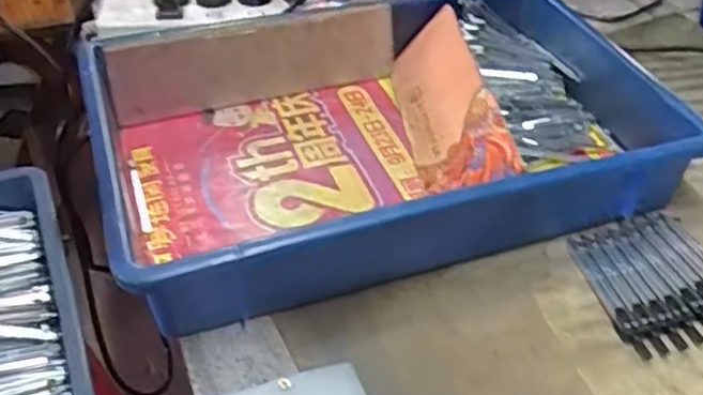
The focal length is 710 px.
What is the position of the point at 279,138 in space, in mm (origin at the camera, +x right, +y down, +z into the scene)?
(-59, -49, 607)

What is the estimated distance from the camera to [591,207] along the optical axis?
0.511 metres

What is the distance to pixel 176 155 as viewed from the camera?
58.6 cm

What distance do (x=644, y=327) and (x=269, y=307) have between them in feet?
0.812

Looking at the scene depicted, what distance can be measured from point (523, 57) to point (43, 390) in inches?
19.59

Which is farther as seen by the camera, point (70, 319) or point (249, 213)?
point (70, 319)

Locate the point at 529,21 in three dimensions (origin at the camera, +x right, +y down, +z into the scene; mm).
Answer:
(167, -164, 667)

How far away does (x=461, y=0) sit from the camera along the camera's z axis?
64.2 centimetres

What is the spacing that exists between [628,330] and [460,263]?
0.123 m

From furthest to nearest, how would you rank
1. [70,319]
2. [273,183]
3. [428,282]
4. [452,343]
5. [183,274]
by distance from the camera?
[70,319]
[273,183]
[428,282]
[452,343]
[183,274]

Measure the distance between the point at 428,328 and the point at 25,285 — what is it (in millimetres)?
394

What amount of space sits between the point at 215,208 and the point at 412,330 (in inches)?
6.96

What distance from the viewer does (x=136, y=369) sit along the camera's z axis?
1.162 metres

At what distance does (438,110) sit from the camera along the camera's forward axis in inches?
22.81

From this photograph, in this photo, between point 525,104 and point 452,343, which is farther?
point 525,104

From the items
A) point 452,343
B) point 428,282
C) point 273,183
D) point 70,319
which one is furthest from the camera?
point 70,319

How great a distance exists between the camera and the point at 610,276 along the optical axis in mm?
491

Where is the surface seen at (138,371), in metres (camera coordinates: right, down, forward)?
(-0.342, 0.282, 1.168)

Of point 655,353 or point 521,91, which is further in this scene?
point 521,91

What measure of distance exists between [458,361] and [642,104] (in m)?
0.313

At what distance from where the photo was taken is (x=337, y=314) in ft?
1.556

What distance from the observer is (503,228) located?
493 mm

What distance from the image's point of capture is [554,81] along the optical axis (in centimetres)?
65.0
